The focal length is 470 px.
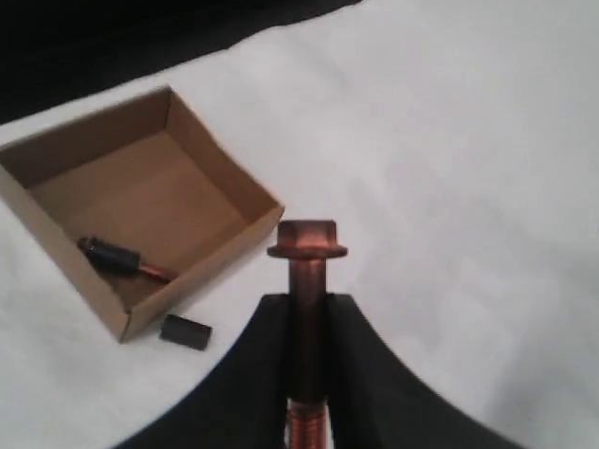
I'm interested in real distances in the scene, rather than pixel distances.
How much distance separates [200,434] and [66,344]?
291mm

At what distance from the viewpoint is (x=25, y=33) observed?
16.42 inches

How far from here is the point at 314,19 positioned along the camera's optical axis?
2.127ft

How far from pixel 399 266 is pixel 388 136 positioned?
0.183 m

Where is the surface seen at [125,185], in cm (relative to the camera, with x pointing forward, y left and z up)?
(38.8, 14.4, 3.3)

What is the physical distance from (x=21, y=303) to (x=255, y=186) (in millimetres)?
183

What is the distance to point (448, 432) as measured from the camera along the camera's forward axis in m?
0.064

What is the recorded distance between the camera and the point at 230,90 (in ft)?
1.645

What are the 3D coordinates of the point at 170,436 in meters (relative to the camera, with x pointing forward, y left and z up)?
(0.062, 0.017, -0.027)

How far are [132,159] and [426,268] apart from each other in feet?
1.013

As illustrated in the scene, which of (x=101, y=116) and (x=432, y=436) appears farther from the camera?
(x=101, y=116)

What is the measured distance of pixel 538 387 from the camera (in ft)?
1.559

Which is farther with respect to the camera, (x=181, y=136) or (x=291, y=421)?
(x=181, y=136)

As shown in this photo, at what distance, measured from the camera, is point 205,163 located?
0.415 meters

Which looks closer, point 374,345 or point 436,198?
point 374,345

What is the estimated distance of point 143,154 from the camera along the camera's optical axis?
0.411 metres

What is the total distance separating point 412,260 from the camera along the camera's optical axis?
0.489 m

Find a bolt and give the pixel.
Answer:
(307, 253)
